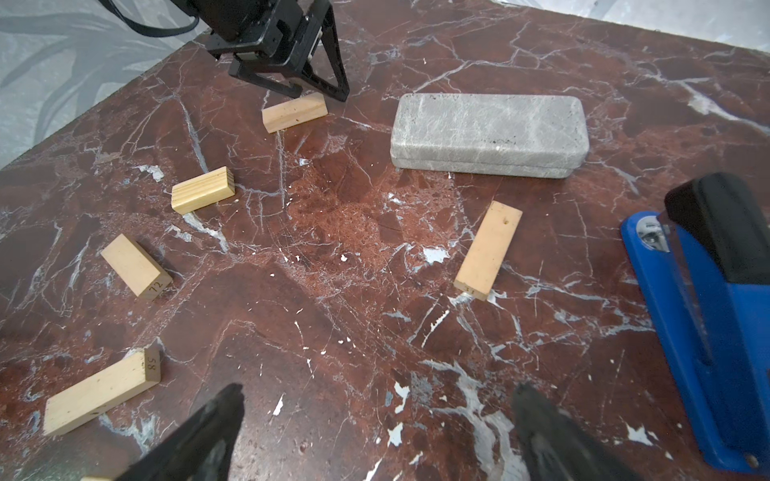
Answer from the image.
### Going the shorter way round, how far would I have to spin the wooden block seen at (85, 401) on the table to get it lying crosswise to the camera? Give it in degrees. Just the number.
27

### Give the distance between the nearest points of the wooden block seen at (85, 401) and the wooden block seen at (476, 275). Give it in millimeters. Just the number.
235

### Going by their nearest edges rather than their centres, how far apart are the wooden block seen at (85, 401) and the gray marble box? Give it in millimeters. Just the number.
246

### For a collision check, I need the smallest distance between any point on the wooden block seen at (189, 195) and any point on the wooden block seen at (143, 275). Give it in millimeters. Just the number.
44

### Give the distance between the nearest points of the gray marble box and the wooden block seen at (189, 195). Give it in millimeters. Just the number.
166

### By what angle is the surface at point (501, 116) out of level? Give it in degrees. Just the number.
2

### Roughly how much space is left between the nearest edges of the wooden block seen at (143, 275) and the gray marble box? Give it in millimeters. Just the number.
226

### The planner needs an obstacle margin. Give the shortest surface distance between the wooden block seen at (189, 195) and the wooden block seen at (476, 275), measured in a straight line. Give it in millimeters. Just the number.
235

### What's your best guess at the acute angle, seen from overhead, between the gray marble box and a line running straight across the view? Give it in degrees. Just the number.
11

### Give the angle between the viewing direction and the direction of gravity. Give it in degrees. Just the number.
29

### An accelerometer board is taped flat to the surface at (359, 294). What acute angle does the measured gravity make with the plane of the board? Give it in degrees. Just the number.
90

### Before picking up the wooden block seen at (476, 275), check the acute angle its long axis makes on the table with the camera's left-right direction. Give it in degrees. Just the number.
59

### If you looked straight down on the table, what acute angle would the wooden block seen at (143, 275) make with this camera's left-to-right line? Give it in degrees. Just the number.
34

